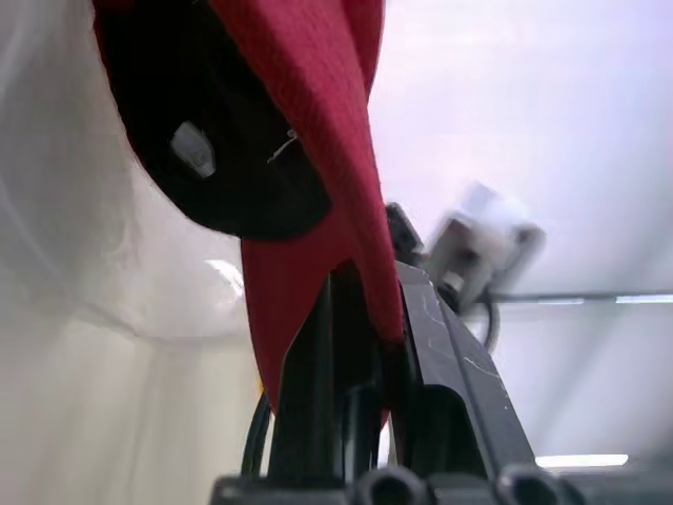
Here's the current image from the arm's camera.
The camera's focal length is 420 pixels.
The spot at (298, 337) appears at a camera distance of 0.067 m.
The distance from the camera to the spot at (245, 482) is 0.052 m.
The spot at (374, 230) sits 0.061 m from the camera.
Measured point to point, the spot at (298, 337) and the spot at (444, 367) are 0.023 m apart.
The distance of the spot at (547, 471) from the spot at (245, 482) is about 0.038 m.
Along the camera's viewing axis, the spot at (547, 471) is 0.051 m out.
